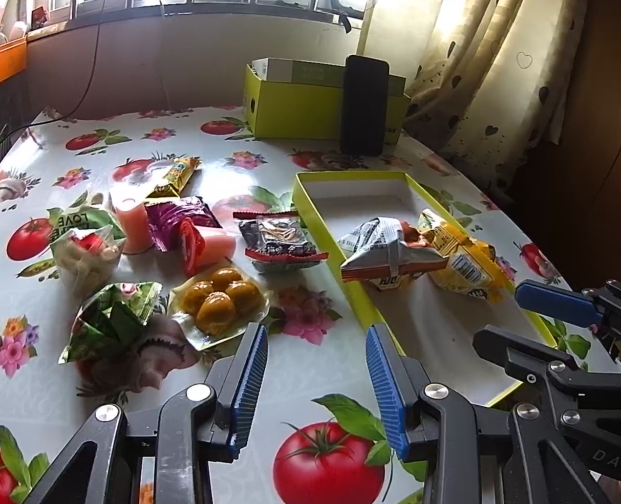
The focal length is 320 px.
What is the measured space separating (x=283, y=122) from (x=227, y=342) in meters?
0.37

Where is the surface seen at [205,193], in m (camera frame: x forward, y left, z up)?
(0.340, 0.119, 0.067)

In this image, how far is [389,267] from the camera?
0.722 feet

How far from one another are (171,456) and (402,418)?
0.186 ft

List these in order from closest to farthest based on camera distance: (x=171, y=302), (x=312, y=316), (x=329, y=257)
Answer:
(x=171, y=302), (x=312, y=316), (x=329, y=257)

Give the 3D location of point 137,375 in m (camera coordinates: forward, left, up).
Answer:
(0.178, 0.117, -0.083)

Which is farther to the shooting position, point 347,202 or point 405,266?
point 347,202

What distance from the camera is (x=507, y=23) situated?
21.70 inches

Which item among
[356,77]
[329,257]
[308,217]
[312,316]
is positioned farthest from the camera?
[356,77]

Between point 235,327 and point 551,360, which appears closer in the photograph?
point 551,360

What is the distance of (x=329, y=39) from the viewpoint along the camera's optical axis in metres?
0.62

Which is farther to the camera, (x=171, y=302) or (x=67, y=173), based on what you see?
(x=67, y=173)

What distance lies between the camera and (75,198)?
29.5 centimetres

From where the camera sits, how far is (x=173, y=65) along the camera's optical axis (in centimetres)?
56.1

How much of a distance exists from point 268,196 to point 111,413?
0.31m

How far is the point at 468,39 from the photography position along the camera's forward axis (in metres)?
0.56

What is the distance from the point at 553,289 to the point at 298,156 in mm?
378

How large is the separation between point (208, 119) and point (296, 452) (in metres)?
0.53

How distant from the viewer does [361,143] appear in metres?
0.48

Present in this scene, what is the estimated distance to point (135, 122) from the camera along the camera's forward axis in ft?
1.56

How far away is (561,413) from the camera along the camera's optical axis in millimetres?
76

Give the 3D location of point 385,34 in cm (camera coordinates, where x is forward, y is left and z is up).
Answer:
(54.9, -16.2, 47.1)

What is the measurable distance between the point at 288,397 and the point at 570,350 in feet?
1.01
